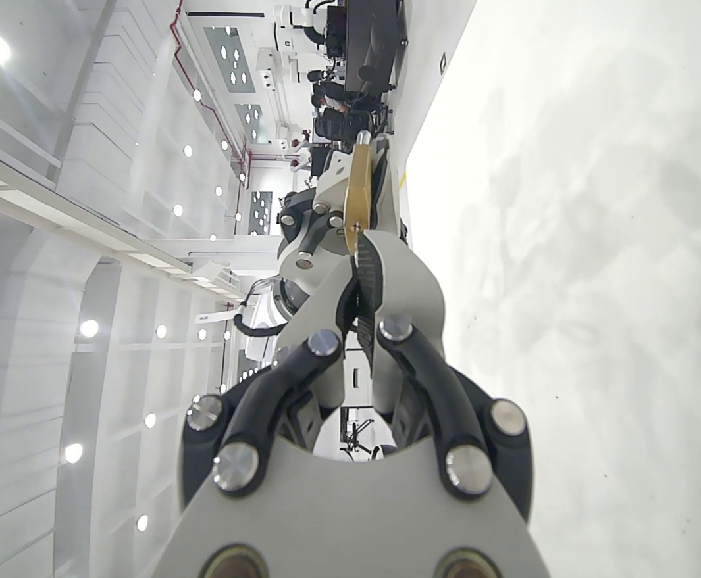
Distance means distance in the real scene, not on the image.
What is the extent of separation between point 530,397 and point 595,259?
144 millimetres

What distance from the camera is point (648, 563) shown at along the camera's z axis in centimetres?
17.7

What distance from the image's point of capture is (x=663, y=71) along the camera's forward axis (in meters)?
0.143

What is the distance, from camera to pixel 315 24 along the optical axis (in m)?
3.258

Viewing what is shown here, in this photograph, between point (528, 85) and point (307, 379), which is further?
point (528, 85)

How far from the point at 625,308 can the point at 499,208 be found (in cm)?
16.1

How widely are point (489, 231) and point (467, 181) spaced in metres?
0.082

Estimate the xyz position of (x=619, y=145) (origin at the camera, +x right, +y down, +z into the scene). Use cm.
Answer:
(16.3, -8.5, 17.7)

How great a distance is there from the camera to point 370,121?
4.230 meters

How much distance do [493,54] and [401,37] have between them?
3993 mm

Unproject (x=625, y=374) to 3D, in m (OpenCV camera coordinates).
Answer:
(0.168, 0.052, 0.193)

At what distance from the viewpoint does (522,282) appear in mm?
290

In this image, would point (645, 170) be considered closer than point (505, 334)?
Yes

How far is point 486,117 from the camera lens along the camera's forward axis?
0.325 meters

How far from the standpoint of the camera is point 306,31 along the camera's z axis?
3.183 meters

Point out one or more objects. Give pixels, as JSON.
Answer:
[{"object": "key", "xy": [356, 226]}]

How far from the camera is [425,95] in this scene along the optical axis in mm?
2614
